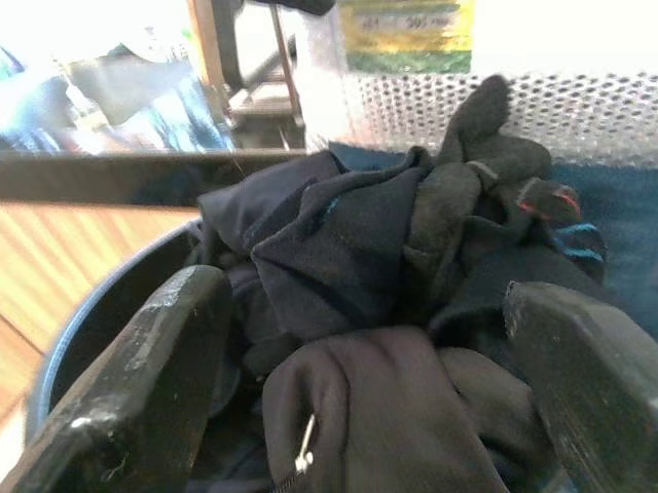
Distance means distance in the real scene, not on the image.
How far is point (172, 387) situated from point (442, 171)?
7.38 inches

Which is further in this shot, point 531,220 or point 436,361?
point 531,220

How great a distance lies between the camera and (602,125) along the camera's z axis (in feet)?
0.846

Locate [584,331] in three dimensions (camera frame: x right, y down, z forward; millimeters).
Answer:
(44, 16, 73)

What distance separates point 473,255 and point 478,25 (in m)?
0.145

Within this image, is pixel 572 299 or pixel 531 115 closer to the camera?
pixel 572 299

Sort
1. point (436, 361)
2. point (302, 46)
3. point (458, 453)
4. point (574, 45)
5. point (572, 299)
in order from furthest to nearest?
point (302, 46)
point (574, 45)
point (436, 361)
point (458, 453)
point (572, 299)

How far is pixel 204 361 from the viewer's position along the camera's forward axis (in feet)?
0.262

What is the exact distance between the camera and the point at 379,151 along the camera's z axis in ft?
1.072

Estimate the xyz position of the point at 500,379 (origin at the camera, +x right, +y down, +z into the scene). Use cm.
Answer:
(5.3, 4.4, 13.1)

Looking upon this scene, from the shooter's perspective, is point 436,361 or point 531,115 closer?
point 436,361

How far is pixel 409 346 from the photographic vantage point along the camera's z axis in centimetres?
15.3

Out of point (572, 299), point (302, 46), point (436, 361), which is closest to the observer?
point (572, 299)

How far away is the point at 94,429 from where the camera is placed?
55mm

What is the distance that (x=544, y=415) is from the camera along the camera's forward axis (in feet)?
0.284

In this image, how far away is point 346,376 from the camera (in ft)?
0.488

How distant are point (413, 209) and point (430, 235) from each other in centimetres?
1.6

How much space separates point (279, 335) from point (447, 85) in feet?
0.628

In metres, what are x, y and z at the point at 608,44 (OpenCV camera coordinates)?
(0.150, -0.107, 0.227)

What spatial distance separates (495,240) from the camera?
0.185 metres

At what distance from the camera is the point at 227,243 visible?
0.226m

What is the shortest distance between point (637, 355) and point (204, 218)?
217 millimetres

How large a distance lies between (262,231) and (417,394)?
11.6cm
